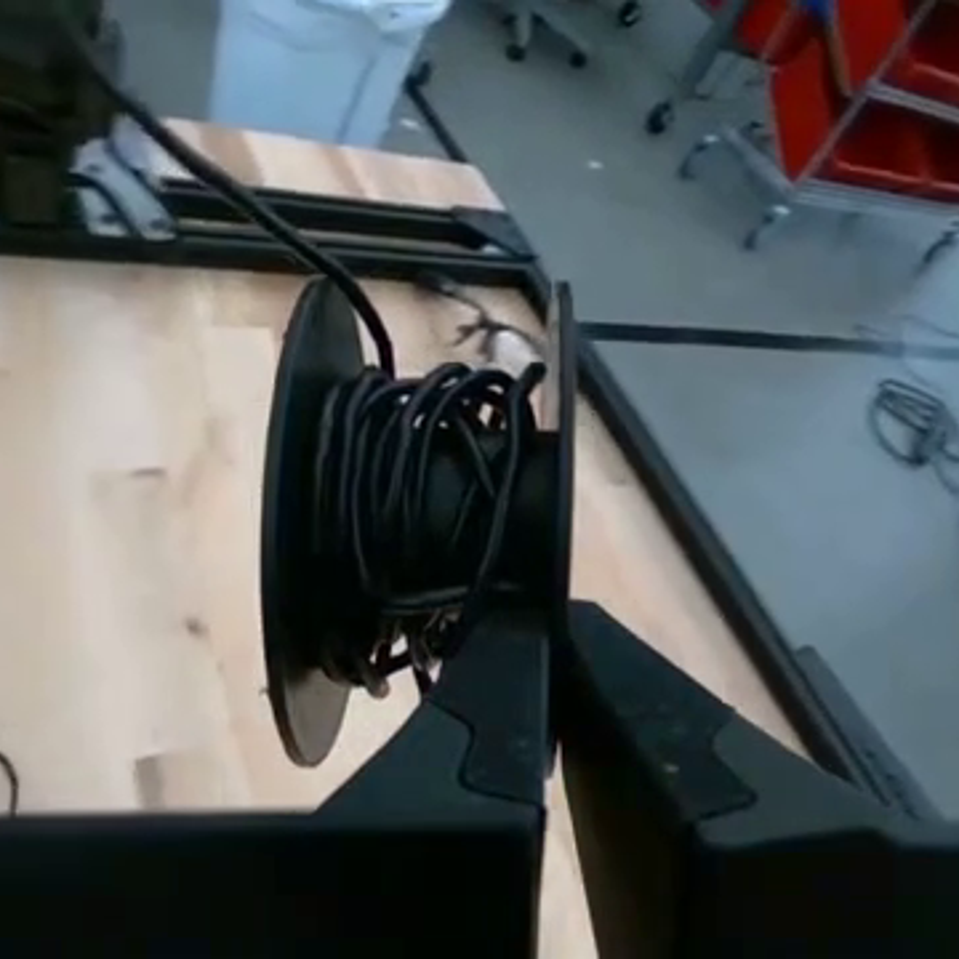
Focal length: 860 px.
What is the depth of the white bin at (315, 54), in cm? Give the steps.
True size: about 37.8 cm
Opposite edges: (214, 73), (406, 73)
Size in the image = 406 - 214 = 192 px
Depth = focal length * true size / size in the image = 860 * 37.8 / 192 = 169.3 cm
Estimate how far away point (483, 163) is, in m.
2.611
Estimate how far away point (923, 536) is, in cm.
222.6
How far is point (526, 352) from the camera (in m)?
0.641
